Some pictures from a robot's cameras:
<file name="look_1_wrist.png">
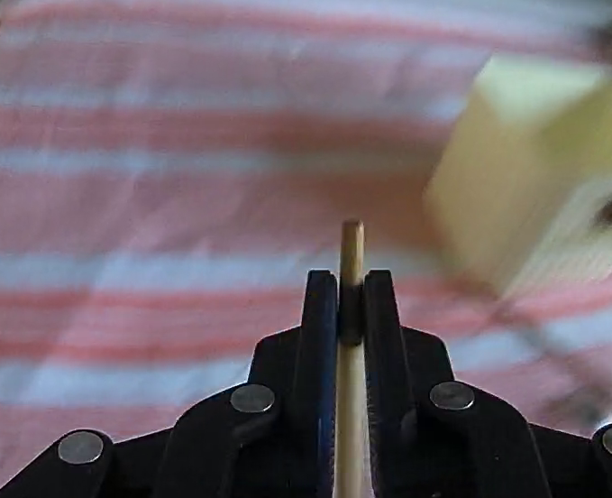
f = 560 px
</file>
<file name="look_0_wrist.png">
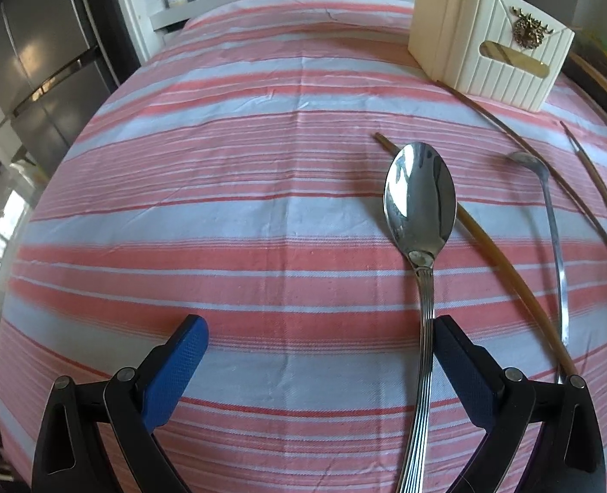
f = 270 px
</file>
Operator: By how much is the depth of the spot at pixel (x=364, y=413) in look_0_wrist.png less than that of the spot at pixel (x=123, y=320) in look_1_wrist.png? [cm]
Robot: 24.4 centimeters
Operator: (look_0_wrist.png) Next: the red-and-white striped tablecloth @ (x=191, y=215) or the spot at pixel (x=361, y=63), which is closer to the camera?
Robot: the red-and-white striped tablecloth @ (x=191, y=215)
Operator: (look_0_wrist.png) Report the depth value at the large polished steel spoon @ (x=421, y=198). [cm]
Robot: 12.6 centimeters
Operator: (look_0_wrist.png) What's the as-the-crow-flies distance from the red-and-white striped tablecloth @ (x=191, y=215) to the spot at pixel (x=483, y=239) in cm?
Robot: 16.6 centimeters
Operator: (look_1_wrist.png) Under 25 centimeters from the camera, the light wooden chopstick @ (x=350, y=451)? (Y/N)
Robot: Y
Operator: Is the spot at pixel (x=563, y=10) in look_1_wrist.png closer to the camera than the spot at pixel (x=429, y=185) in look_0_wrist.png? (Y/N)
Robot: N
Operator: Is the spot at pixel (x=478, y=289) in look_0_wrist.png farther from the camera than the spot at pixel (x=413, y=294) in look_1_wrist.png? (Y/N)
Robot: N
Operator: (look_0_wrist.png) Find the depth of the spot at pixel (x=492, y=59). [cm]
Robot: 15.3 centimeters
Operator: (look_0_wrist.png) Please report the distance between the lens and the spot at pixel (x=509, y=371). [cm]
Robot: 5.8 centimeters
